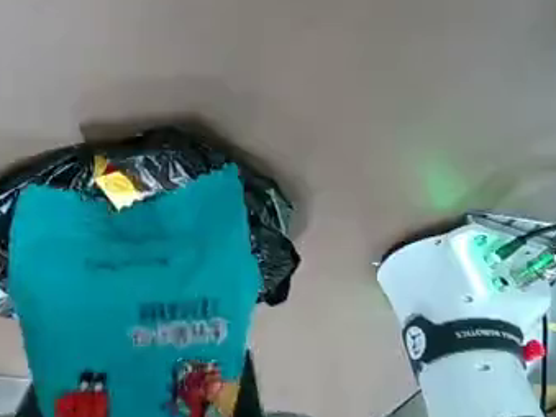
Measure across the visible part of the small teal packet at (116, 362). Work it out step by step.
Physical span ≈ 4.0 cm
Edges: (32, 372), (244, 349)
Span in the image = sqrt((244 - 32)^2 + (372 - 349)^2) = 213 px
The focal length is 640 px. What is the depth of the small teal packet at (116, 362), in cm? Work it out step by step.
Depth = focal length * physical span / span in the image = 640 * 4.0 / 213 = 12.0 cm
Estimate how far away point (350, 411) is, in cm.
114.2
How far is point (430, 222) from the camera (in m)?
0.749
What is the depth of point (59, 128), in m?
0.625
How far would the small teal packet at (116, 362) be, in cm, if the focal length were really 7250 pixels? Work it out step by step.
Depth = focal length * physical span / span in the image = 7250 * 4.0 / 213 = 136.2 cm
